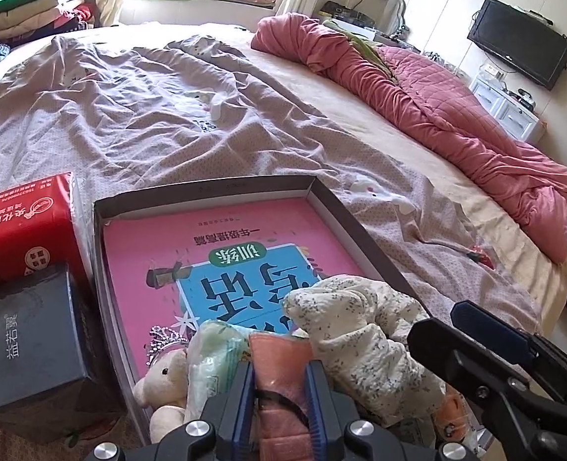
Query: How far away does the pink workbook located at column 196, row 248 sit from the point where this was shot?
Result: 24.3 centimetres
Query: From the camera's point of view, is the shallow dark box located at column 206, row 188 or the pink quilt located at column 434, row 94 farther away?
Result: the pink quilt
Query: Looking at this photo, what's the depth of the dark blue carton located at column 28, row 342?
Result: 10.1 centimetres
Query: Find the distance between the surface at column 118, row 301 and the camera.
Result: 18.6 centimetres
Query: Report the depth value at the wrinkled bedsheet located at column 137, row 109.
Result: 42.3 centimetres
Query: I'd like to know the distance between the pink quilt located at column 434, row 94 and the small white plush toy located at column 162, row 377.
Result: 95.9 centimetres
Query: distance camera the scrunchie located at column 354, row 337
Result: 12.3 centimetres
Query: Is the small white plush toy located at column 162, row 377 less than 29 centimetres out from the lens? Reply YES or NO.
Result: YES
